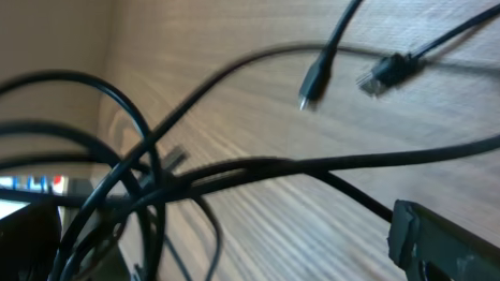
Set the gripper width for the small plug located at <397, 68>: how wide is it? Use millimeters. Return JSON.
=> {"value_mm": 16}
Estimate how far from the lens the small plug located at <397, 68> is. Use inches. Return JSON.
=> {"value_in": 7.3}
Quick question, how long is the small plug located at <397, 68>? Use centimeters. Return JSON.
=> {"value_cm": 3.4}
